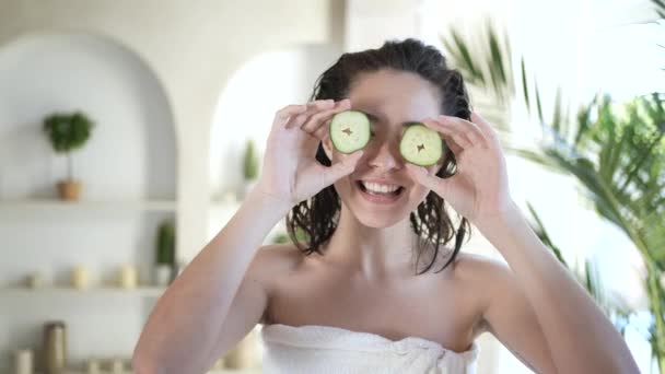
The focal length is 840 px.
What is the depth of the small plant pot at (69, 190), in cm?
559.0
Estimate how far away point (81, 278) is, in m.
5.652
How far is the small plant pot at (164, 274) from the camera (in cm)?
567.6
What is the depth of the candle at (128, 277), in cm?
565.6
